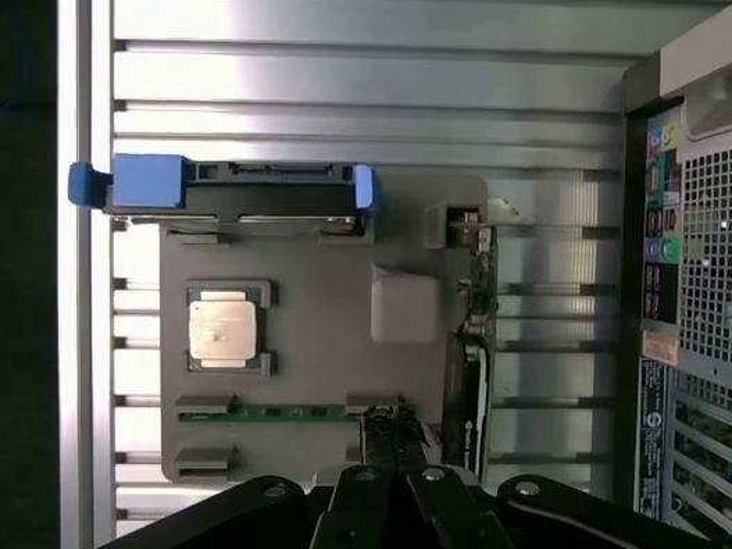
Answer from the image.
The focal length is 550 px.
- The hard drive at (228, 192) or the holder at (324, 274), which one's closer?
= hard drive
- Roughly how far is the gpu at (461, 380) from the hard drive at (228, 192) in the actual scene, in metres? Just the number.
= 0.165
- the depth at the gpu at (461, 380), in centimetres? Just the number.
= 30.2
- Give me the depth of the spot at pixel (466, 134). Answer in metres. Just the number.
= 0.371
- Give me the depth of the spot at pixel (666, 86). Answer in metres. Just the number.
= 0.314
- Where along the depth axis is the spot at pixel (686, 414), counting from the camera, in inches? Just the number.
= 13.4
